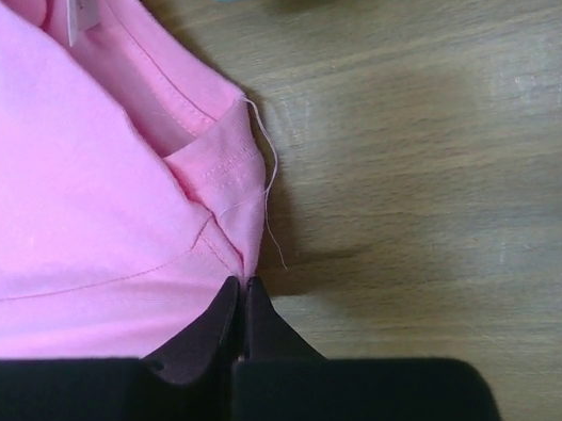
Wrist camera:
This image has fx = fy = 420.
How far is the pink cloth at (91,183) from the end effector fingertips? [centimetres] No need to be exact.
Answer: 8
